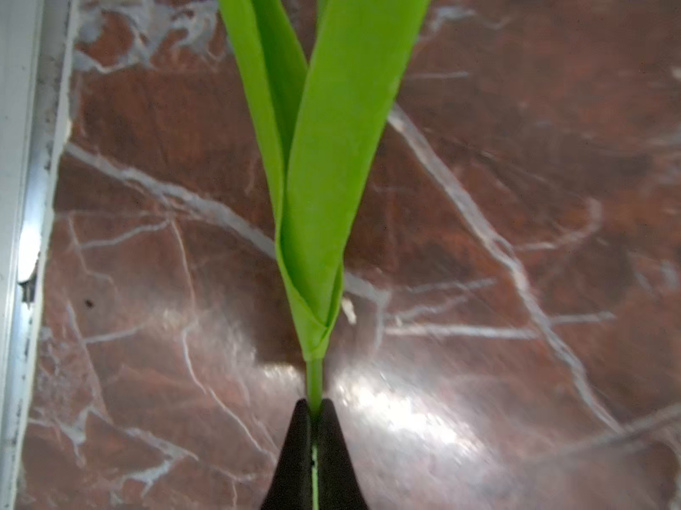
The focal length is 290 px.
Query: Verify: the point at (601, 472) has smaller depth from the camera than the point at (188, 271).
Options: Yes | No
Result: No
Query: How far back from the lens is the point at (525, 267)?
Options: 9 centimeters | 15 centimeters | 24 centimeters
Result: 9 centimeters
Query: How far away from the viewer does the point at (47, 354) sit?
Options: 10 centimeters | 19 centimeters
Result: 10 centimeters
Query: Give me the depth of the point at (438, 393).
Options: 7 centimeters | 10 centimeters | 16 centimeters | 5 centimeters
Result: 10 centimeters
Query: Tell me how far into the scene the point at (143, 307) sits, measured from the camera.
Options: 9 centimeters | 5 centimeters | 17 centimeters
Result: 9 centimeters
